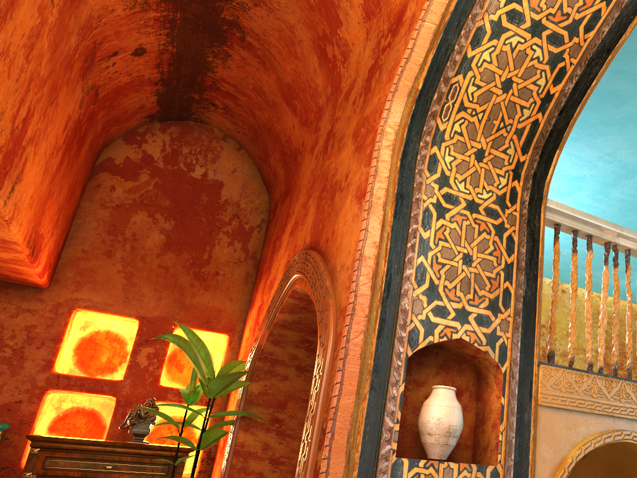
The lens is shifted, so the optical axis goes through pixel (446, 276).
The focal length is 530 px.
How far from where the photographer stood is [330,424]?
2.56 meters

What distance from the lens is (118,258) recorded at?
611 cm

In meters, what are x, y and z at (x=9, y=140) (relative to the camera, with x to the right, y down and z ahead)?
(-2.84, -0.88, 3.42)

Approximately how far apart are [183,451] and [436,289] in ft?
13.1

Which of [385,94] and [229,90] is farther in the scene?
[229,90]

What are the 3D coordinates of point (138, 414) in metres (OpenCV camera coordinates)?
(-3.21, 1.45, 5.57)

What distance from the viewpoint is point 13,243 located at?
14.1ft

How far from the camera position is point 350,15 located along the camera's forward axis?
4.31 metres

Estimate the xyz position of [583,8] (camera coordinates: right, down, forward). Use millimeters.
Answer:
(772, -1560, 3079)

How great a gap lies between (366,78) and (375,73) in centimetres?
22

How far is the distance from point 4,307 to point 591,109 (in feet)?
20.3

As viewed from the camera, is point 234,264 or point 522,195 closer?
point 522,195

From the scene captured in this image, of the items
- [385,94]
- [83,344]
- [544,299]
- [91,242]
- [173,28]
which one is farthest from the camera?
[544,299]

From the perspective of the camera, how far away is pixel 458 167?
3.26 meters

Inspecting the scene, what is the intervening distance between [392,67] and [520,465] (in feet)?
8.60

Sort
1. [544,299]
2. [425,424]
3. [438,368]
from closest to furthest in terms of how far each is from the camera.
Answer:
[425,424] < [438,368] < [544,299]

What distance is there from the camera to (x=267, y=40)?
17.4 ft

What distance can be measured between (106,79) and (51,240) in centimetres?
166

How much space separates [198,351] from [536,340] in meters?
3.64

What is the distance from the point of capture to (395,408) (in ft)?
8.86

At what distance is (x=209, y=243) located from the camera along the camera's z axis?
6.65 meters

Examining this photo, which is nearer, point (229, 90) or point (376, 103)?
point (376, 103)

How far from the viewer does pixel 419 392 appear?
3.08 metres
